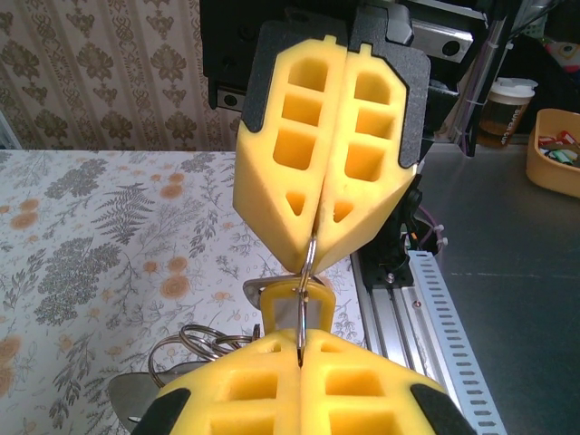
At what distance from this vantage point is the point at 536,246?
57.4 cm

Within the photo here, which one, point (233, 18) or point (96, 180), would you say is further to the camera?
point (96, 180)

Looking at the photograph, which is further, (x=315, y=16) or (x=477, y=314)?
(x=477, y=314)

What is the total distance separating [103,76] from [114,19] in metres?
0.116

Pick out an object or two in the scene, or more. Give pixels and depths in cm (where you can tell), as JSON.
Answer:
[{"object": "yellow bin", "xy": [553, 159]}, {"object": "slotted aluminium rail", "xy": [435, 317], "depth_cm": 47.1}, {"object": "lidded paper cup", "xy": [510, 109], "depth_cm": 71.6}]

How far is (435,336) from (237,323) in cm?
25.5

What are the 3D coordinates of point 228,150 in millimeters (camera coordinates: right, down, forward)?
(-149, -156, 819)

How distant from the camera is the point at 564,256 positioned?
0.559 m

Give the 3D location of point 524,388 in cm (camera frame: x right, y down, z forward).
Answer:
(27.0, 19.9, 40.8)

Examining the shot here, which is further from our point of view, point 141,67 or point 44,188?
point 141,67

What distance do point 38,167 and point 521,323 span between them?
87.1 centimetres

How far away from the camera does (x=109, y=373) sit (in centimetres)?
40.3

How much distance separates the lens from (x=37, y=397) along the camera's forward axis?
1.254 feet

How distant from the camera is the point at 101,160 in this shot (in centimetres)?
70.9

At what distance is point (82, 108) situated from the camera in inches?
29.25

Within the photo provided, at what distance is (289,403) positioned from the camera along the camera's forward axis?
0.195 feet

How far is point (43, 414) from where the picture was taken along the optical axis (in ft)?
1.215

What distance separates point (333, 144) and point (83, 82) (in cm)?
78.9
